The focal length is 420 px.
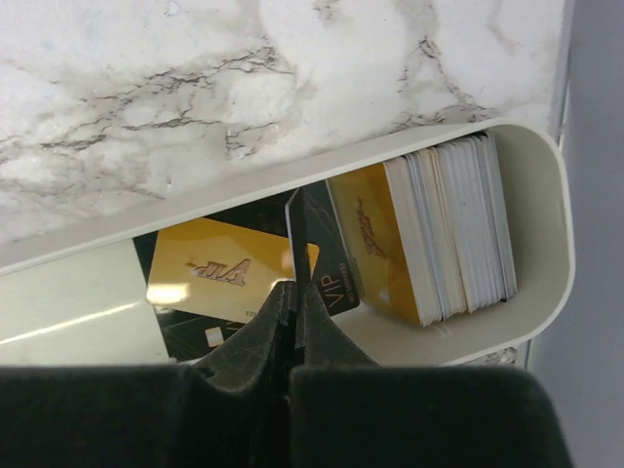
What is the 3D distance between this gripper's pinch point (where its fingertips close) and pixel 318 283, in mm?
99

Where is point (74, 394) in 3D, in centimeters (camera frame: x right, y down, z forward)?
(-1.8, 1.2, 3.2)

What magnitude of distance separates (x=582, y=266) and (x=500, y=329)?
127mm

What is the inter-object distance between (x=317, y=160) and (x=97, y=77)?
0.378ft

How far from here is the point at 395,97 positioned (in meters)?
0.237

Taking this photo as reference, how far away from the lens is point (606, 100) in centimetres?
26.3

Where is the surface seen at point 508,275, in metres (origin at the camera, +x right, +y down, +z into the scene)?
(0.098, 0.021, 0.210)

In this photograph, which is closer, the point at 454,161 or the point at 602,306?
the point at 454,161

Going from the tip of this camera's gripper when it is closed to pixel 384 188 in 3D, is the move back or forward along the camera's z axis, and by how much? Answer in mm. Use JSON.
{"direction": "forward", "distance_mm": 47}

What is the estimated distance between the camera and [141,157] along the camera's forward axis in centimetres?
21.9

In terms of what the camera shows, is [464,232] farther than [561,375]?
No

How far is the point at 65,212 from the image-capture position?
0.217m

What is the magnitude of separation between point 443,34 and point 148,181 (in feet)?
0.591

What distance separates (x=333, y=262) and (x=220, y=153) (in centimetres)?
8.8

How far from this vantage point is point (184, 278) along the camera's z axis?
9.00 inches

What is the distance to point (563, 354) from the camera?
30.6 cm

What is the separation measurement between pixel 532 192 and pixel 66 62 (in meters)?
0.232

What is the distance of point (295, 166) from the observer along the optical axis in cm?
22.0

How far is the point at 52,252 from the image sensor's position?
0.197 m

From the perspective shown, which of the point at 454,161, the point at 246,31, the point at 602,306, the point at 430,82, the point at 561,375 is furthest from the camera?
the point at 561,375

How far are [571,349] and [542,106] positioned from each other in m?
0.172

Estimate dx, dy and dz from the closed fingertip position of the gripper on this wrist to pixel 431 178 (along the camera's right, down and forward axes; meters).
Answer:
(0.059, -0.045, 0.044)

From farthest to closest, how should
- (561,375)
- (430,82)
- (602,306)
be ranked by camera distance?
1. (561,375)
2. (602,306)
3. (430,82)

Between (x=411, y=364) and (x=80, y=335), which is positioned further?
(x=80, y=335)

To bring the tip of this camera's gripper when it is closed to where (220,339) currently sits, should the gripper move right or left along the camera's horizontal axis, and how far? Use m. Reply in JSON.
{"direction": "left", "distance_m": 0.048}

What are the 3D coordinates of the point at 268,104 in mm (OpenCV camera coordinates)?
(-23, -69, 225)

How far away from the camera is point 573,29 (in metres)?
0.274
